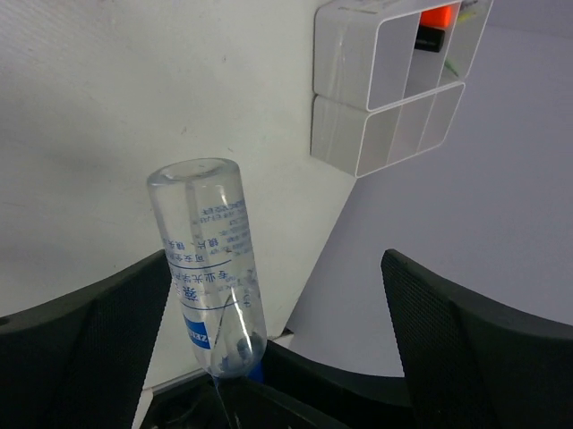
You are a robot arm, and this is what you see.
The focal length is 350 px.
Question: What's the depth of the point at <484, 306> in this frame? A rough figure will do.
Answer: 0.09m

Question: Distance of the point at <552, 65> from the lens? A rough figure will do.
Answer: 0.64m

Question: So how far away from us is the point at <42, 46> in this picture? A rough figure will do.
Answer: 0.17m

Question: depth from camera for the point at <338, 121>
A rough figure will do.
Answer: 0.41m

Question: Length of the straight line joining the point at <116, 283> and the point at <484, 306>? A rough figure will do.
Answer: 0.10m

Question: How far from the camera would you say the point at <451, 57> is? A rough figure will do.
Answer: 0.42m

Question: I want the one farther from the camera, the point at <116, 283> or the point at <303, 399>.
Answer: the point at <303, 399>

